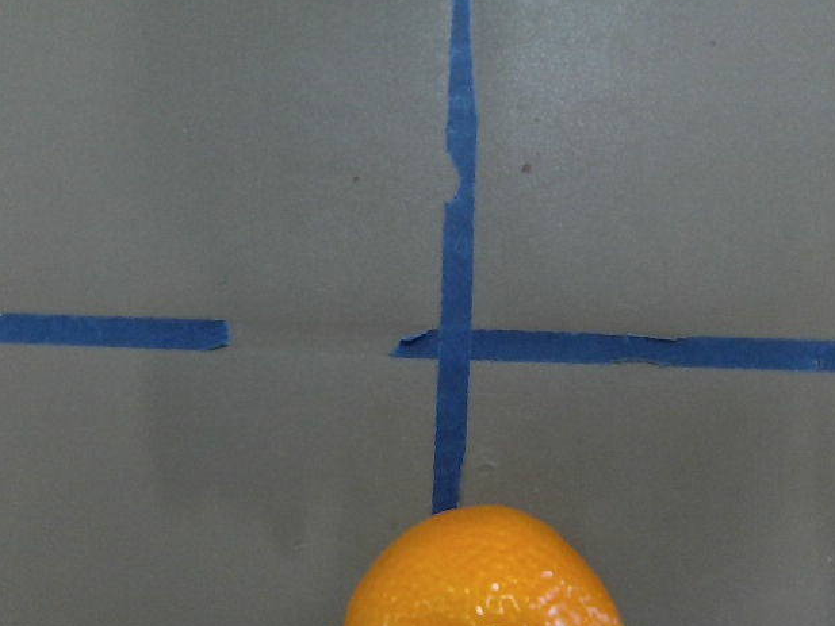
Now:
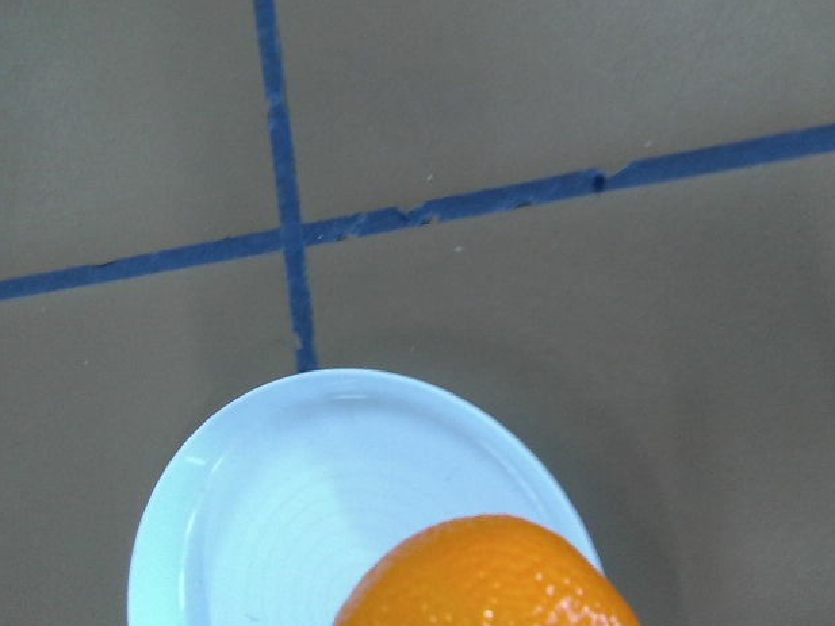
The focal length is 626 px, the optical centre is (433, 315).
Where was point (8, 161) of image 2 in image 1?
out of view
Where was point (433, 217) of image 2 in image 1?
out of view
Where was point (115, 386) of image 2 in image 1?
out of view
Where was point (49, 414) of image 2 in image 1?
out of view
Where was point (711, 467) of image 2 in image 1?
out of view
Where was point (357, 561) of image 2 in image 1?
out of view
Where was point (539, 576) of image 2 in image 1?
moved
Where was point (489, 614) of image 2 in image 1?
moved
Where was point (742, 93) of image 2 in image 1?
out of view
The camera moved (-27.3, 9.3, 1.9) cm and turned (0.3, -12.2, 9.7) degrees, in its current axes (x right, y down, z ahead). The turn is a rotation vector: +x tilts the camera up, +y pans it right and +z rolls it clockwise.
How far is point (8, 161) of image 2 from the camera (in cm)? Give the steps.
In image 1: out of view, so can't triangulate
Depth ≈ 31.0 cm
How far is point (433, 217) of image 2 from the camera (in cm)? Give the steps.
In image 1: out of view, so can't triangulate
Depth ≈ 25.3 cm
